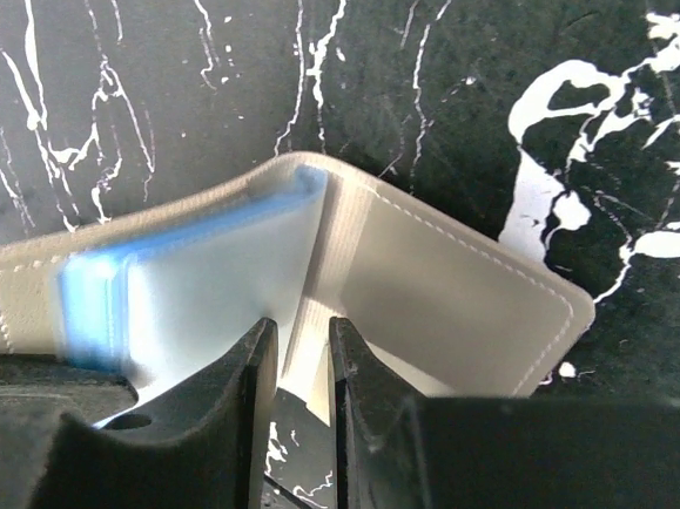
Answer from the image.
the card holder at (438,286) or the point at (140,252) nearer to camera point at (140,252)
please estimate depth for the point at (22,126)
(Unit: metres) 0.226
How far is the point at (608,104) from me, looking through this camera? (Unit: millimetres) 100
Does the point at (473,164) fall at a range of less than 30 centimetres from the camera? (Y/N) Y
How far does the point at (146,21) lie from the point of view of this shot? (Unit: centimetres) 15.5
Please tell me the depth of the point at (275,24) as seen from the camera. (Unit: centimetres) 13.1
